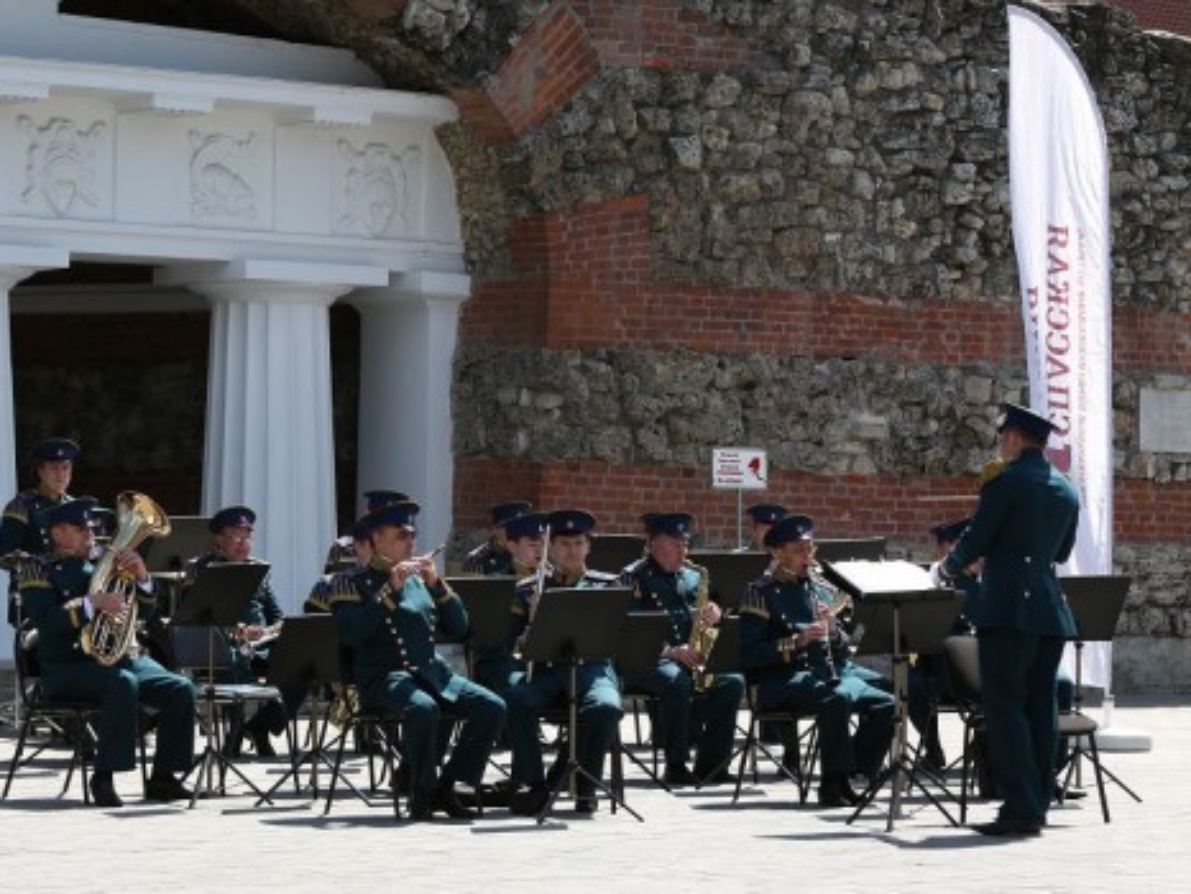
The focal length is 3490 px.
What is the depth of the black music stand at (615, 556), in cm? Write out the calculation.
Edge pixels: (589, 553), (642, 553)
Real size ≈ 33.8 cm
Apparent size = 642 - 589 = 53 px
Depth = focal length * real size / apparent size = 3490 * 33.8 / 53 = 2225.7 cm
